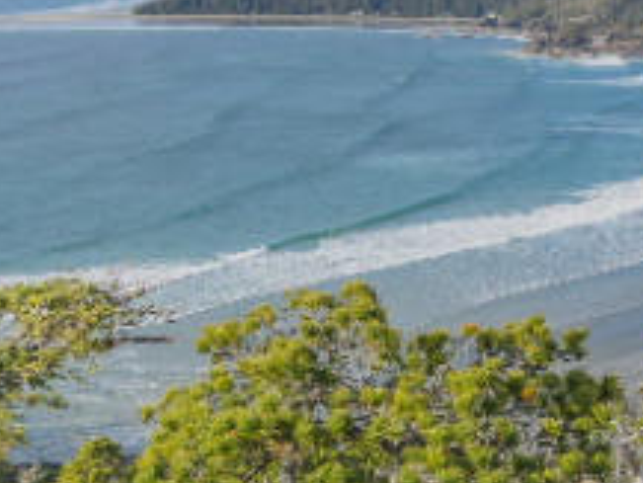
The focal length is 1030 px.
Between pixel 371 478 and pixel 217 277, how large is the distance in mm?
15989

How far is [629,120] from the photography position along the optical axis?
44.6 m

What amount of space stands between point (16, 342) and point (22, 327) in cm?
36

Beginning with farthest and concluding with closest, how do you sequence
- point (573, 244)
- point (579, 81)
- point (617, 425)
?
point (579, 81)
point (573, 244)
point (617, 425)

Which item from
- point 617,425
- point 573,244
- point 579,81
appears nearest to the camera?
point 617,425

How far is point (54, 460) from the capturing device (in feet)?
56.2

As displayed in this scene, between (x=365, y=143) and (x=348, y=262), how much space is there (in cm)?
1681

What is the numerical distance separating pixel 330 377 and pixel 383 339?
0.57 metres

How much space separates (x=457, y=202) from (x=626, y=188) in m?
5.47

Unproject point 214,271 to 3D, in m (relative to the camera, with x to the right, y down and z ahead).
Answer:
(-2.40, 0.66, 24.77)

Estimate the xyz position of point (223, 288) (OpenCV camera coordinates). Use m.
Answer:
(-2.05, 1.01, 23.18)

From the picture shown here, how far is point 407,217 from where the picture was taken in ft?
94.5

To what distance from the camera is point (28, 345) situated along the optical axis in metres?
9.98

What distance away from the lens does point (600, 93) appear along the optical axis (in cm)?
5499

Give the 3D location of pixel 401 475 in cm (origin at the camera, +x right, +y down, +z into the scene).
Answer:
(65, 182, 814)

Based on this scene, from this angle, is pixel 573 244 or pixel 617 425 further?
pixel 573 244

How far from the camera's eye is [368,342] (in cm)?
906

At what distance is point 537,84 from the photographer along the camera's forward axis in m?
59.9

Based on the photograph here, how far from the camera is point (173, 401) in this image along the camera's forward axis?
936 centimetres

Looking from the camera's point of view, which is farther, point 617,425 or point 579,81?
point 579,81

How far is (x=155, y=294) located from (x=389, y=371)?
13692 mm

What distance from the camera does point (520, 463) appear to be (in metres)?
8.32
